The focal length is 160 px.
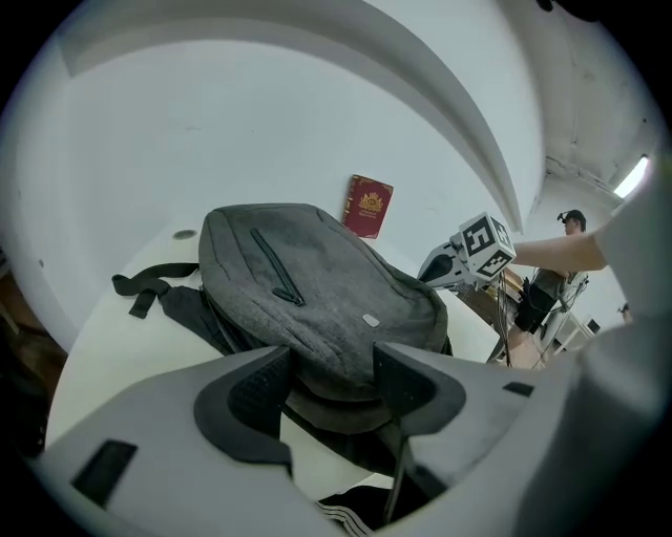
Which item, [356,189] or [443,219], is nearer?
[356,189]

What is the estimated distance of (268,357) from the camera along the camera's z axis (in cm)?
7.2

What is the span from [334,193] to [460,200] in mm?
923

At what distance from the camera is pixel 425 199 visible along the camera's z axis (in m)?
0.735

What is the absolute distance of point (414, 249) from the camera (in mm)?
919

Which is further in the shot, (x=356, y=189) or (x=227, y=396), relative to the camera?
(x=356, y=189)

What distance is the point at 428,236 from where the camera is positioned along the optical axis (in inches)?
36.11

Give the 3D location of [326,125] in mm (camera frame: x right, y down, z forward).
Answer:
(-30, -449, 397)

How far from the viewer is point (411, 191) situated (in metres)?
0.667

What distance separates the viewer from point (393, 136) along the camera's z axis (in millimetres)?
490

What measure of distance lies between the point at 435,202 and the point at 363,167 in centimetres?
52.2

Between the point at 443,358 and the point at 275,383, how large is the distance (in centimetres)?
8.5

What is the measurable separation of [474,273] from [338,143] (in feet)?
1.734

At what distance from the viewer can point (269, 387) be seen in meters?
0.064

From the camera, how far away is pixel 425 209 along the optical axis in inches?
30.41

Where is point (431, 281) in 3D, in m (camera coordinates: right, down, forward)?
(0.193, 0.027, 0.293)

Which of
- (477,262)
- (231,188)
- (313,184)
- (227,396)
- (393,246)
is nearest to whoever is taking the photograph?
(227,396)
